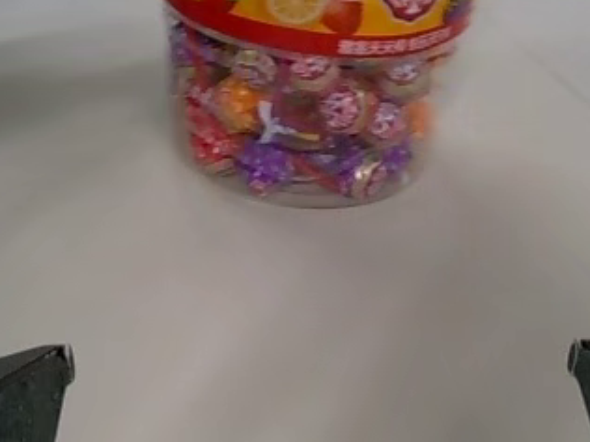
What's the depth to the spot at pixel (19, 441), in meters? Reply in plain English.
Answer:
The spot at pixel (19, 441) appears at a camera distance of 0.081 m.
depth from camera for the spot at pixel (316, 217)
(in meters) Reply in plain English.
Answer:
Looking through the camera, the spot at pixel (316, 217) is about 0.366 m away.
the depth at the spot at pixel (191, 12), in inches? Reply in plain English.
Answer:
The camera is separated from the spot at pixel (191, 12) by 12.4 in.
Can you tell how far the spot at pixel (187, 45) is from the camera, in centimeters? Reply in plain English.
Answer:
The z-distance from the camera to the spot at pixel (187, 45) is 32.4 cm.
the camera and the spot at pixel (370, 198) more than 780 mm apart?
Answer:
no
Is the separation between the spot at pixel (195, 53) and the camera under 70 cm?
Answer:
yes
